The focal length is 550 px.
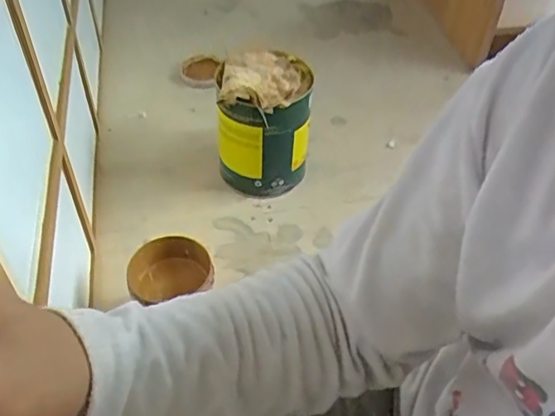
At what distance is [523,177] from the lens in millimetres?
258

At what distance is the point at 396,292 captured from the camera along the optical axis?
0.33 metres

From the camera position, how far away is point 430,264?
31.4cm

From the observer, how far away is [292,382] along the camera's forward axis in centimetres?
33.7

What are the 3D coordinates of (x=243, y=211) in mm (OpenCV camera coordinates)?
(-59, 7, 954)

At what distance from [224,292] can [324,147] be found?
71.0 centimetres

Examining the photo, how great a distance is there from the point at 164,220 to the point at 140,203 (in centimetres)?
9.8

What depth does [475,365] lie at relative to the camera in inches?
15.65

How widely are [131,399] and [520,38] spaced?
26.2cm

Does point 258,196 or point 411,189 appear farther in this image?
point 258,196

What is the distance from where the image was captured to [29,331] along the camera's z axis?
215 millimetres

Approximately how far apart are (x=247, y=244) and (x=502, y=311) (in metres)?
0.66

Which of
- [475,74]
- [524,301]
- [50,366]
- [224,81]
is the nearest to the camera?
[50,366]

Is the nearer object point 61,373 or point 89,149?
point 61,373

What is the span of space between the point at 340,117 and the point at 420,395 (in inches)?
27.70

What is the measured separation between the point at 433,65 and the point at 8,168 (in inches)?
35.32

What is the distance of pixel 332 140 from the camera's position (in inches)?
40.48

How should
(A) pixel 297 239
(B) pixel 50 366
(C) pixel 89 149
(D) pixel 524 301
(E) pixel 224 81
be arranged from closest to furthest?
(B) pixel 50 366
(D) pixel 524 301
(E) pixel 224 81
(A) pixel 297 239
(C) pixel 89 149

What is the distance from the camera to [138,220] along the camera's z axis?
1.01m

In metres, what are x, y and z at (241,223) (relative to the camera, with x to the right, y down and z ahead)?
(-0.062, 0.027, 0.946)

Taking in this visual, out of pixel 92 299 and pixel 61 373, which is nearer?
pixel 61 373

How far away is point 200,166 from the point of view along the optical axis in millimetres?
1132

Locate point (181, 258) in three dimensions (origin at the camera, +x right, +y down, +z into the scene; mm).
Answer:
(-133, 70, 757)
